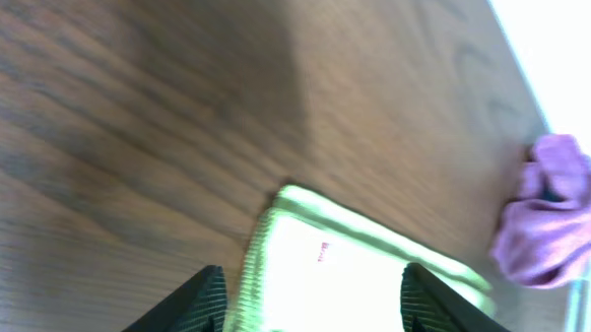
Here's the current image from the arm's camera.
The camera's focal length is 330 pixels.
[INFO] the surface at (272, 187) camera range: 188 mm
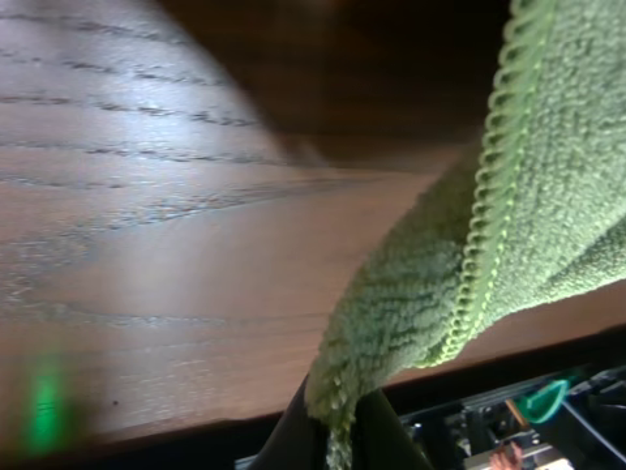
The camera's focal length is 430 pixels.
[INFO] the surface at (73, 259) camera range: 104 mm
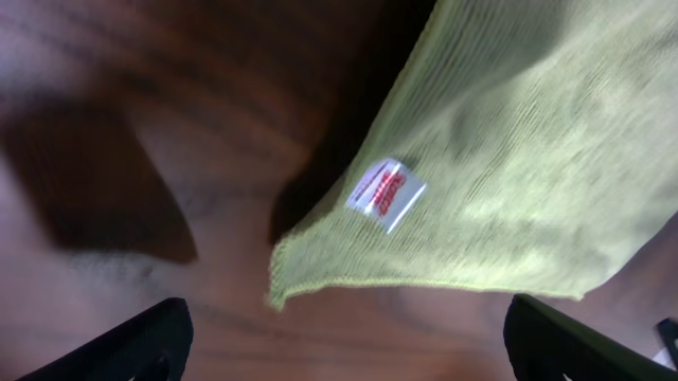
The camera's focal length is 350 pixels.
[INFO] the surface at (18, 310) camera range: 91 mm
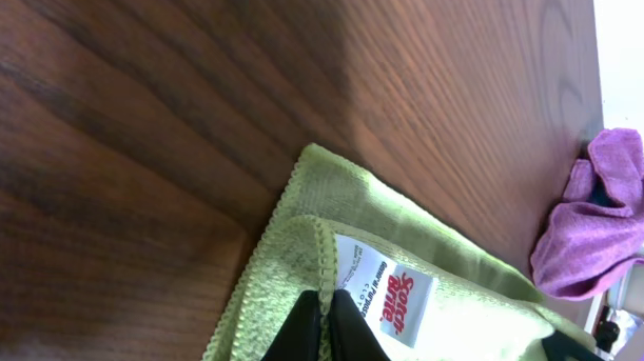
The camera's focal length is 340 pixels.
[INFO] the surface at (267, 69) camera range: 109 mm
